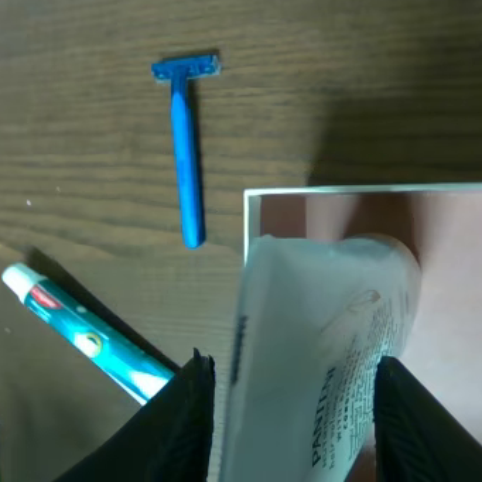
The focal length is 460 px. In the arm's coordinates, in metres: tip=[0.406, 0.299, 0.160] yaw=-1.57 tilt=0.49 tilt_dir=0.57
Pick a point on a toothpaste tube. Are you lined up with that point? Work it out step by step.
Toothpaste tube: pixel (130, 366)
Going straight down, the gripper lands at: (378, 283)
Gap right in the picture ≈ -0.150 m
Gap up in the picture ≈ -0.059 m
Picture right, in the arm's axes = (cos(yaw), sin(yaw)) = (cos(-1.57), sin(-1.57)) = (0.001, -1.000)
Picture up, in the arm's axes = (-sin(yaw), cos(yaw)) = (1.000, 0.001)
Move = gap right × picture right + gap up × picture up = -0.150 × (0.001, -1.000) + (-0.059) × (1.000, 0.001) = (-0.059, 0.150) m
Goal = tip + move = (0.406, 0.299) + (-0.059, 0.150) = (0.347, 0.449) m
Distance to move = √((-0.059)² + 0.150²) = 0.161 m
Lined up (within 0.02 m)? 0.161 ≥ 0.02, so no
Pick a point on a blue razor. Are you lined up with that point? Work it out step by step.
Blue razor: pixel (174, 71)
Going straight down, the gripper lands at: (378, 283)
Gap right in the picture ≈ -0.118 m
Gap up in the picture ≈ 0.121 m
Picture right, in the arm's axes = (cos(yaw), sin(yaw)) = (cos(-1.57), sin(-1.57)) = (0.001, -1.000)
Picture up, in the arm's axes = (-sin(yaw), cos(yaw)) = (1.000, 0.001)
Move = gap right × picture right + gap up × picture up = -0.118 × (0.001, -1.000) + 0.121 × (1.000, 0.001) = (0.121, 0.118) m
Goal = tip + move = (0.406, 0.299) + (0.121, 0.118) = (0.527, 0.417) m
Distance to move = √(0.121² + 0.118²) = 0.169 m
Lined up (within 0.02 m)? 0.169 ≥ 0.02, so no
